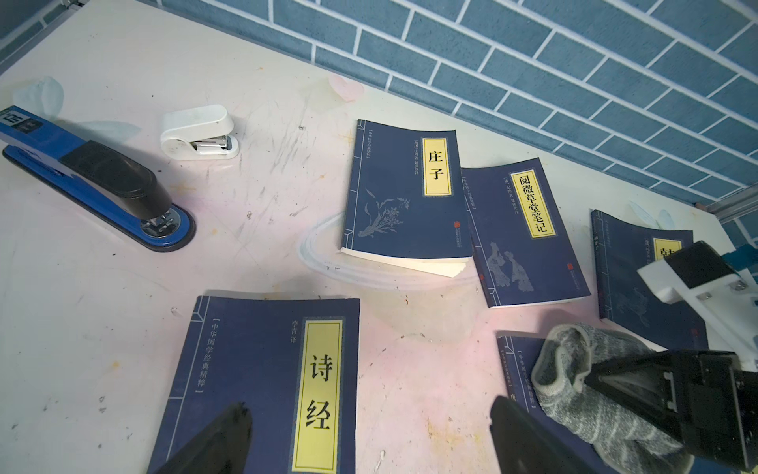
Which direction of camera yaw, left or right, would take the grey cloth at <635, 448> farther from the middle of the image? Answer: Left.
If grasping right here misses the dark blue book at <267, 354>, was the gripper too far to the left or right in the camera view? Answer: Right.
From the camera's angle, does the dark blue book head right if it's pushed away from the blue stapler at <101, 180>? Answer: Yes.
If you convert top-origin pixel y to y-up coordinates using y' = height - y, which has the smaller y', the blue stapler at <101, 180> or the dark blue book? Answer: The dark blue book.
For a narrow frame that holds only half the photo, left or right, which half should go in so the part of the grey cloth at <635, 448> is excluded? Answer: Left.
